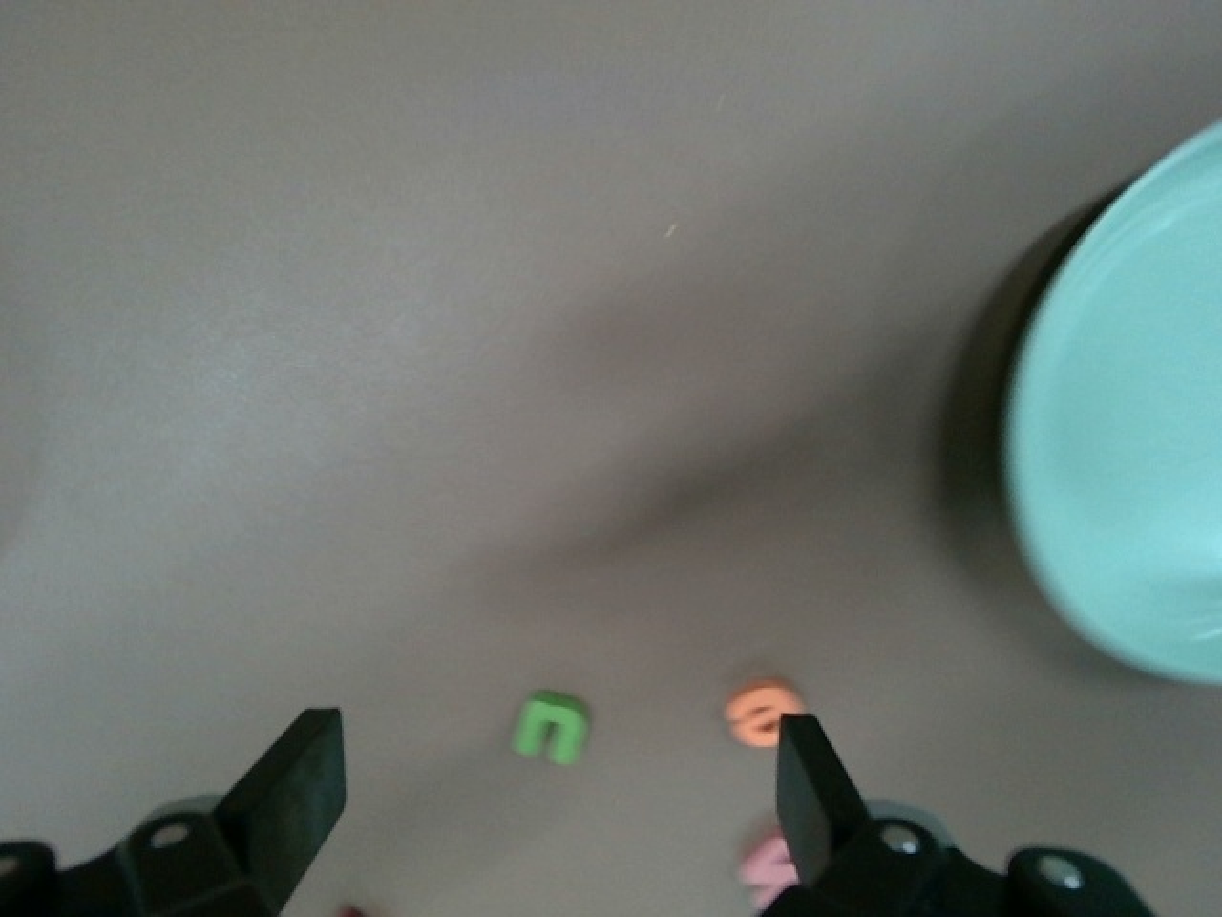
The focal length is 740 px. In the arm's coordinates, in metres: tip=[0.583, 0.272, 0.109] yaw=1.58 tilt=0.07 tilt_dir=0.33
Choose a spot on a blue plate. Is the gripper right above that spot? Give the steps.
Blue plate: at (1114, 411)
Going straight down, the gripper lands at: (577, 566)
Gap right in the picture ≈ 0.196 m
Gap up in the picture ≈ 0.057 m
Picture right, in the arm's axes = (cos(yaw), sin(yaw)) = (cos(1.58), sin(1.58)) = (-0.009, 1.000)
Picture up, in the arm's axes = (-sin(yaw), cos(yaw)) = (-1.000, -0.009)
Move = gap right · picture right + gap up · picture up = 0.196 · (-0.009, 1.000) + 0.057 · (-1.000, -0.009) = (-0.059, 0.195) m
Goal = tip + move = (0.583, 0.272) + (-0.059, 0.195) = (0.524, 0.467) m
Distance to move = √((-0.059)² + 0.195²) = 0.204 m
Lined up (within 0.02 m)? 0.204 ≥ 0.02, so no
